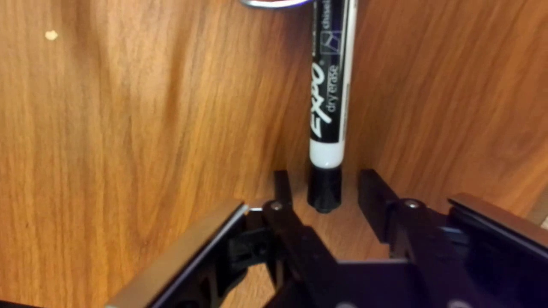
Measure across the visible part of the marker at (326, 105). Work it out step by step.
True size ≈ 1.6 cm
Edge pixels: (311, 105), (348, 106)
Apparent size = sqrt((348 - 311)^2 + (106 - 105)^2) = 37 px
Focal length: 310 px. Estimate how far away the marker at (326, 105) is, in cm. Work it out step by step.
Depth = focal length * true size / apparent size = 310 * 1.6 / 37 = 13.4 cm
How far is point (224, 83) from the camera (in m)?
0.147
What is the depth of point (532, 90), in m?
0.144
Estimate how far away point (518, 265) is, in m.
0.095
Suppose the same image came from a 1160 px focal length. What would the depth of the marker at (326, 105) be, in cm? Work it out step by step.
Depth = focal length * true size / apparent size = 1160 * 1.6 / 37 = 50.2 cm
